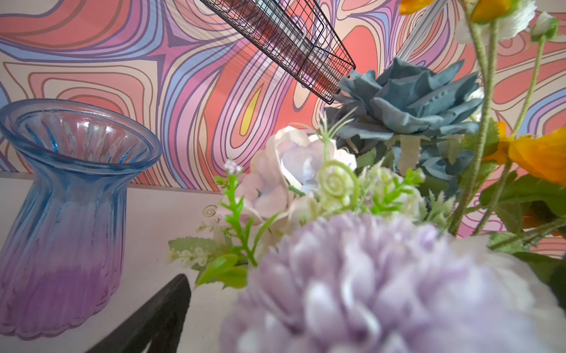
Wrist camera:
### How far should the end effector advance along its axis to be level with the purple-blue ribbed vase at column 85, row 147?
Approximately 12.9 centimeters

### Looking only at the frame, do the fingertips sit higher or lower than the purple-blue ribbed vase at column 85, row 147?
Lower

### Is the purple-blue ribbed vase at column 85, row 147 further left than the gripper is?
Yes

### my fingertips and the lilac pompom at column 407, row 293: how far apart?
Approximately 6.0 centimeters

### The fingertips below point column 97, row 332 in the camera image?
No

